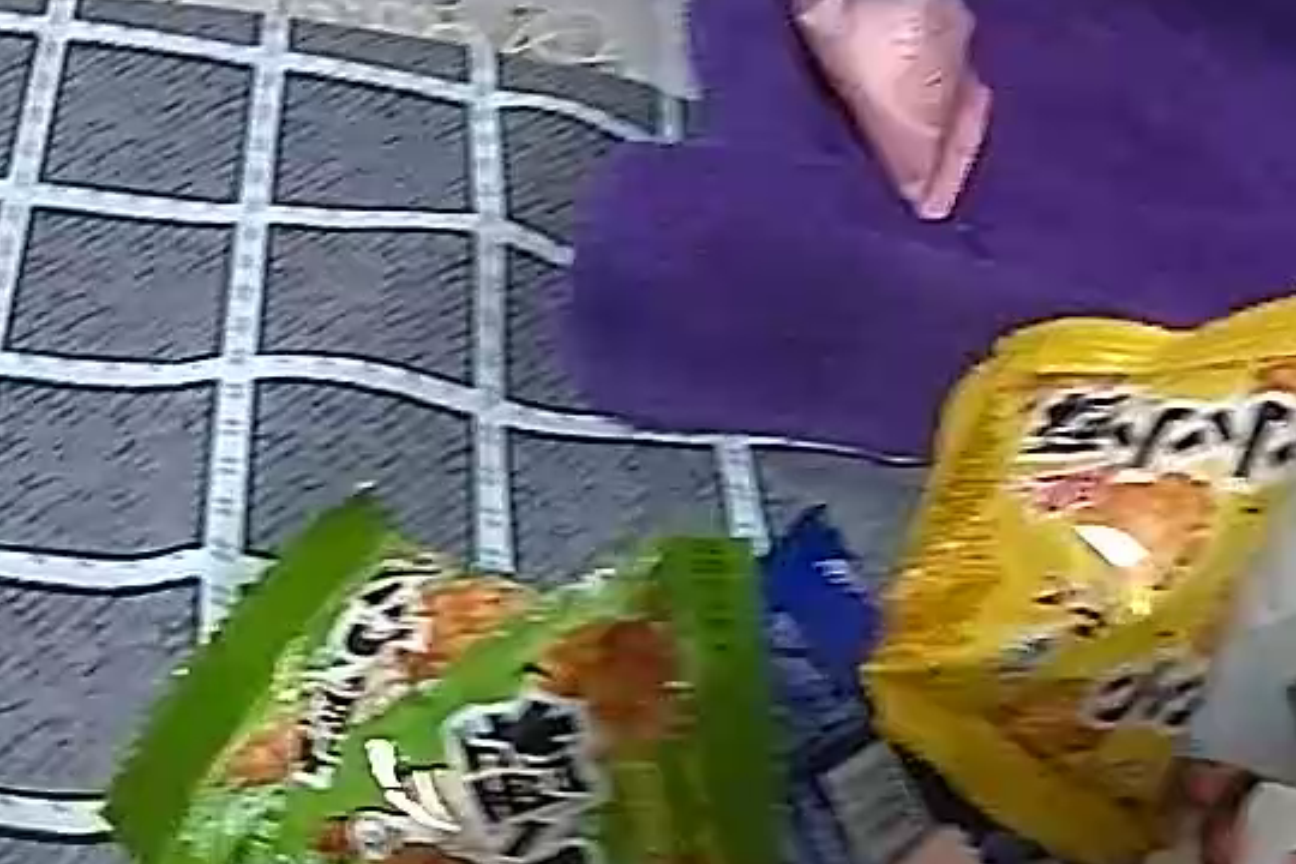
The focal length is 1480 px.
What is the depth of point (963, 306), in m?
0.238
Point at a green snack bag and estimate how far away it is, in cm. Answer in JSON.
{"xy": [404, 738], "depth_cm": 16.8}
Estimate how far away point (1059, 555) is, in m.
0.190
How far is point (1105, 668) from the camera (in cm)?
18.9
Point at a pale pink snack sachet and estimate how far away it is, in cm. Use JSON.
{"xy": [884, 13], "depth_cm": 29.2}
